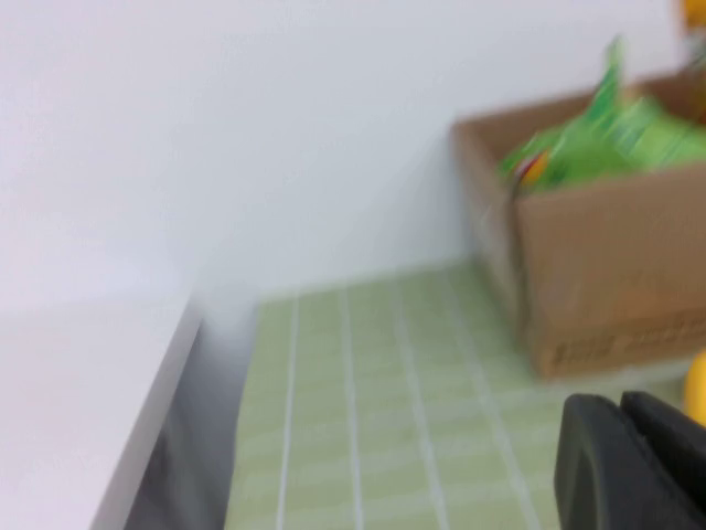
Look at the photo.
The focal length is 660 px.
Of the surface at <648, 166> and the surface at <59, 362>, the camera is closer to the surface at <648, 166>.
The scene depth at the surface at <377, 392> is 0.501 meters.
The actual distance between the surface at <648, 166> and the surface at <527, 99> is close to 0.190 meters.
The scene depth at the surface at <527, 99> is 0.604 meters.
Seen from the camera, the surface at <612, 384> lies at a depth of 0.458 meters.
